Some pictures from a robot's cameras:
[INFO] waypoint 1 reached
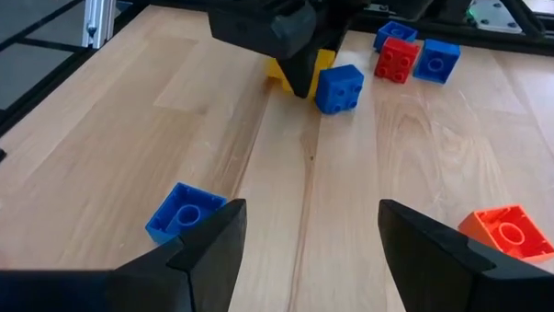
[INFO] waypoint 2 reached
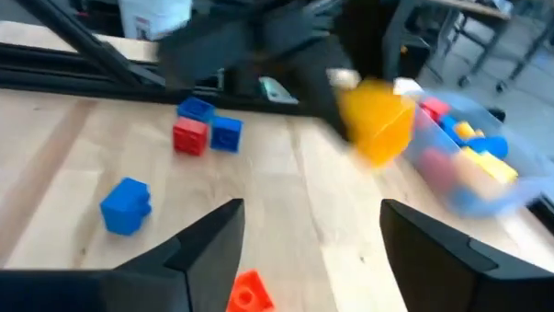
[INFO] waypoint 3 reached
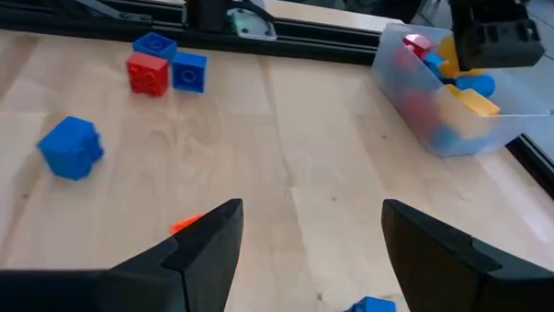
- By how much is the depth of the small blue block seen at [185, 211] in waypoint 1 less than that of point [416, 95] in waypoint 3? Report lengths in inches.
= 6.8
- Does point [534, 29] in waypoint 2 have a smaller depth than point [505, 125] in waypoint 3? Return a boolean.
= False
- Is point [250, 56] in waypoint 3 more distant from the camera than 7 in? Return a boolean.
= True
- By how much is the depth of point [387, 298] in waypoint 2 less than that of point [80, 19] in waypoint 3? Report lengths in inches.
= 3.1
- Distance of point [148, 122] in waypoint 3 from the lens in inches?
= 10.8
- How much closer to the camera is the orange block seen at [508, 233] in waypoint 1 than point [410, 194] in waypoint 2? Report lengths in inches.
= 7.3
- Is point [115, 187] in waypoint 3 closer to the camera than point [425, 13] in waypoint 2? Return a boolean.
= True
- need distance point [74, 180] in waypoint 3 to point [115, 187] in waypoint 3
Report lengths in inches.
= 1.1
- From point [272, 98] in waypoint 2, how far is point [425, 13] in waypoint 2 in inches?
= 135.4
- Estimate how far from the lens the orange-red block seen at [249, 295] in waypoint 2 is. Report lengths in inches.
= 8.0
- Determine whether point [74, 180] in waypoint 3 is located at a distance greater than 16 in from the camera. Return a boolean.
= False
